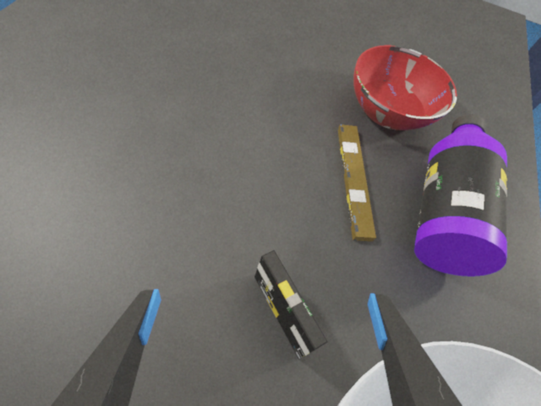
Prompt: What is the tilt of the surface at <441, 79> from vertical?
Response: 10 deg

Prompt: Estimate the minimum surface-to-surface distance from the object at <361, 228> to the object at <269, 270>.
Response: 0.084 meters

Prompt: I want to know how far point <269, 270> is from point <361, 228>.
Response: 0.109 meters

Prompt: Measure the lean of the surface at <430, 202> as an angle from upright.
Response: 13 deg

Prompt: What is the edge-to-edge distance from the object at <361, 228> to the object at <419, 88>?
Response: 0.018 meters

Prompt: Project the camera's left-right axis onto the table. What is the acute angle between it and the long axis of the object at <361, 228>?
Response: 90 deg

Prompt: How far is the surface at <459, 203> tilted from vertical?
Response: 56 deg

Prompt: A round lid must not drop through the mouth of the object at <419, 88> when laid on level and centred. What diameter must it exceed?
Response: 0.107 meters

